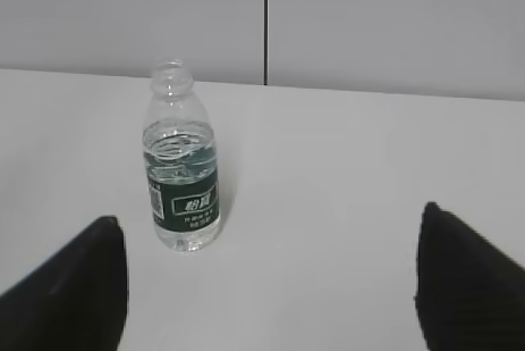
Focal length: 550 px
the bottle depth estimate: 0.451 meters
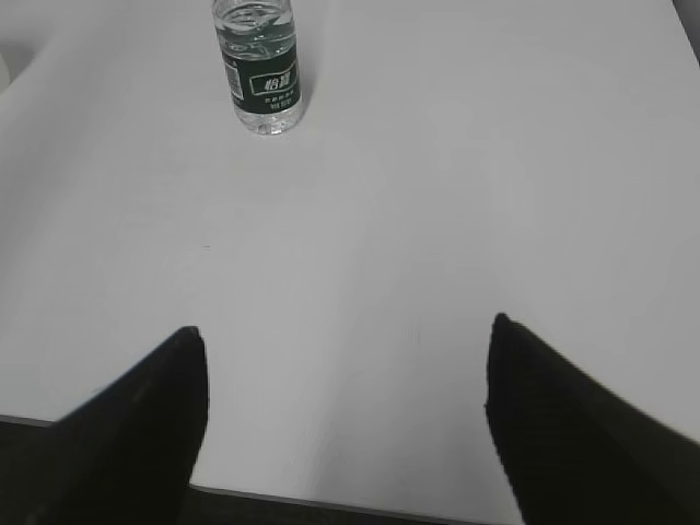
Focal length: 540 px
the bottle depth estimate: 0.417 meters
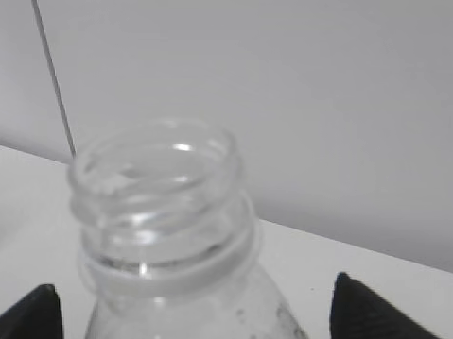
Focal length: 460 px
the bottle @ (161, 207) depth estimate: 0.395 meters
